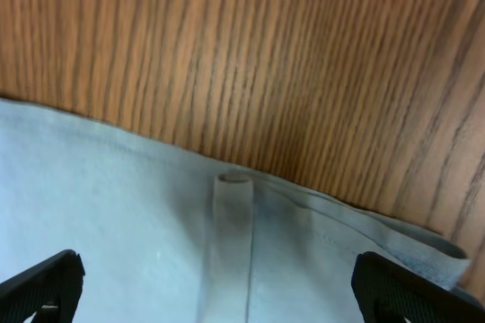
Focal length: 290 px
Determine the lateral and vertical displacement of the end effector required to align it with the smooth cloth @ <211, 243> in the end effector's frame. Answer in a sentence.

Aligning the claw with the smooth cloth @ <211, 243> in the end effector's frame takes 0.003 m to the left and 0.031 m down.

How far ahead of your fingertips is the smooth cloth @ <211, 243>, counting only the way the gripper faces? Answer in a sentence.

Projected onto the approach axis, the distance from the fingertips to the smooth cloth @ <211, 243> comes to 0.048 m.

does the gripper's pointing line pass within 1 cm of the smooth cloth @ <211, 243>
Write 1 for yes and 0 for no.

0

